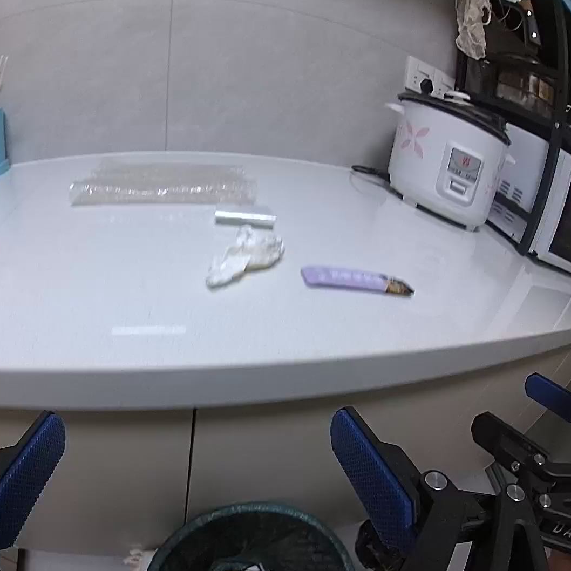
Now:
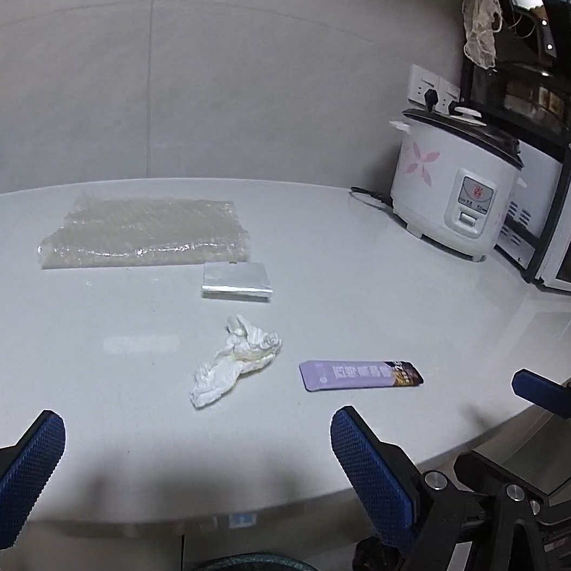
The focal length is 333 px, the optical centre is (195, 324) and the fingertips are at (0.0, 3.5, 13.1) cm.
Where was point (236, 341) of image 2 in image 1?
[244, 239]
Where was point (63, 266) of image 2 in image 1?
[90, 204]
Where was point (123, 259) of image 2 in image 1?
[146, 197]
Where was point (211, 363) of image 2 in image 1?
[223, 257]
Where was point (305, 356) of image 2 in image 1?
[306, 264]
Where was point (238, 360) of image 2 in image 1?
[246, 254]
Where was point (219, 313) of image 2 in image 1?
[230, 233]
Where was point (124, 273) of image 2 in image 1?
[146, 210]
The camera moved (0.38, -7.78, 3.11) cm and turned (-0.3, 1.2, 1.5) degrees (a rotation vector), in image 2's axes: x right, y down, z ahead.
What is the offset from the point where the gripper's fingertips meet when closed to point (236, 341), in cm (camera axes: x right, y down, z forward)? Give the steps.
In image 1: (244, 239)
Lens distortion: small
Corrected for the turn = (244, 239) rotated by (0.3, -1.2, -1.5) degrees = (235, 236)
Parallax in y = 236 - 341 = -105 px
Pixels from centre = 236 - 324 = -88 px
Depth = (focal length · move down - pixels from centre · move ahead) / parallax = (333 · (-7.78) - (-88) · 3.11) / (-105) = (-2590.74 - (-273.68)) / (-105) = -2317.06 / (-105) = 22.1 cm
Right of the camera = (x - centre x) · depth / focal length = (236 - 195) · 22.1 / 333 = 2.7 cm
Down from the camera = (y - centre y) · depth / focal length = (341 - 324) · 22.1 / 333 = 1.1 cm
Offset = (right, down, depth) - fingertips = (2.7, 1.1, 22.1) - (0.0, 3.5, 13.1) = (2.7, -2.4, 9.0) cm
If I closed now, would that point be between the fingertips? no
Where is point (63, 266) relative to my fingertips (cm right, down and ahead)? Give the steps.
In image 1: (90, 204)
Lens distortion: too large to triangulate
Estimated depth ≈ 31.8 cm
Right of the camera ≈ -13.5 cm
Down from the camera ≈ -5.9 cm
Offset = (right, down, depth) - fingertips = (-13.5, -5.9, 31.8) - (0.0, 3.5, 13.1) = (-13.5, -9.4, 18.7) cm
If I closed now, would that point be between the fingertips? no
